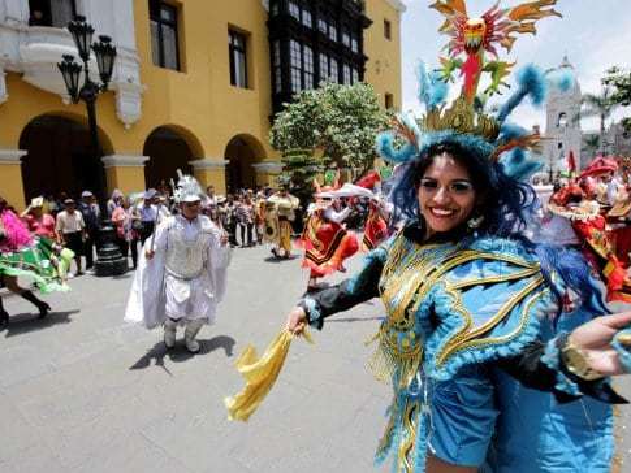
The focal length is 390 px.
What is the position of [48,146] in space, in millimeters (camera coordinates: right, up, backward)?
(-11773, 3990, -17285)

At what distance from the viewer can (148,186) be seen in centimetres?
2131

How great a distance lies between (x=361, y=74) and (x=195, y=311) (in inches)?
970

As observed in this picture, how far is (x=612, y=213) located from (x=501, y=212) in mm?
7378

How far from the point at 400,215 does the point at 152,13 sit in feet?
56.2

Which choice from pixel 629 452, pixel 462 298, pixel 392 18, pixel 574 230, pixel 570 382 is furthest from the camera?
pixel 392 18

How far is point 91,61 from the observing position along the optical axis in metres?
11.6

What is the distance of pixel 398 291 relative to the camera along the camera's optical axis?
156 centimetres

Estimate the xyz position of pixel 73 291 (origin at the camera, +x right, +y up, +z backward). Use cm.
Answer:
(-448, -102, -726)

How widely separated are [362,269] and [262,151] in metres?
18.8

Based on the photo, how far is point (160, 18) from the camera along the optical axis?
50.6 feet

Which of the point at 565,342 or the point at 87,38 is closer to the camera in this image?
the point at 565,342

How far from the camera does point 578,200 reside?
5.19 m

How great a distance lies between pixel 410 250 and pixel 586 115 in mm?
34722

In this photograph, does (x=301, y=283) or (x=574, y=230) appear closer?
(x=574, y=230)

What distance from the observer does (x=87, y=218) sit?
30.8 feet

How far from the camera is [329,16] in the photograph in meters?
22.7

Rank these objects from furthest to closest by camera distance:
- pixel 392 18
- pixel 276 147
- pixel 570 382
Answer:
1. pixel 392 18
2. pixel 276 147
3. pixel 570 382

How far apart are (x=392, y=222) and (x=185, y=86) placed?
639 inches

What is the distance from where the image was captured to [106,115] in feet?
43.6

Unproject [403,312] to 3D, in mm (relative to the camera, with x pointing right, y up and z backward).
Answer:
(340, -293, -1522)

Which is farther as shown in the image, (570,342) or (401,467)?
(401,467)

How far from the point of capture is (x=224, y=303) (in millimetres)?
6300
